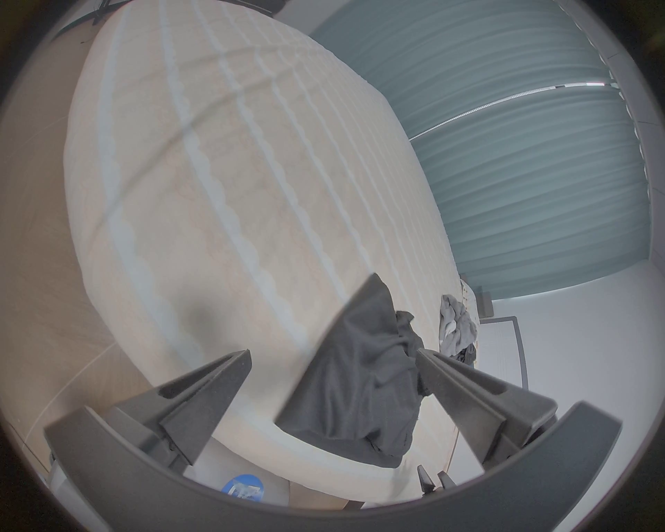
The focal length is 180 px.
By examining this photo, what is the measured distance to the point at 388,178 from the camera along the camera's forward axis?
423 mm

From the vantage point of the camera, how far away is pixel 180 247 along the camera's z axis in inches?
3.95

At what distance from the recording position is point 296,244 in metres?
0.177

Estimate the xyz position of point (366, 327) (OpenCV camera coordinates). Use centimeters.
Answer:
(4.2, 7.5, 20.9)

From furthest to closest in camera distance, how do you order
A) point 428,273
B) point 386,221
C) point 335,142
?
point 428,273 → point 386,221 → point 335,142

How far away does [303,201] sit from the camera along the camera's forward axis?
0.641ft

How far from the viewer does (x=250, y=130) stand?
156 mm

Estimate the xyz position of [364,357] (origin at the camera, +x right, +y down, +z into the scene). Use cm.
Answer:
(3.7, 10.3, 18.7)

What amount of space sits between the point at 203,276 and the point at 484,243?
1886 mm

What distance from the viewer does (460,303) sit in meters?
0.628

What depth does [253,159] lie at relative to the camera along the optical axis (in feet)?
0.509

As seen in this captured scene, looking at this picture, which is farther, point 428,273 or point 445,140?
point 445,140

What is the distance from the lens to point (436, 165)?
4.035ft

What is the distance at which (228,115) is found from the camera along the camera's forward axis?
0.450 ft

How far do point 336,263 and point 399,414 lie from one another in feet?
0.845

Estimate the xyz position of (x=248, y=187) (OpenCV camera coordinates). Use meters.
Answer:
(-0.076, -0.072, 0.148)

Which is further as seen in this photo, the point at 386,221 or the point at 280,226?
the point at 386,221

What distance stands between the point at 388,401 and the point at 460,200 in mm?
1633

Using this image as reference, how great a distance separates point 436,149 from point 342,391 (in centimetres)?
169.3

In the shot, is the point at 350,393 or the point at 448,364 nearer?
the point at 448,364

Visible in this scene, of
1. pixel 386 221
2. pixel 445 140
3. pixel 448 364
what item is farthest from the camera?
pixel 445 140

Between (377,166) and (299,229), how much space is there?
323 millimetres

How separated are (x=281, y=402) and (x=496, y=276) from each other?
2.041 metres
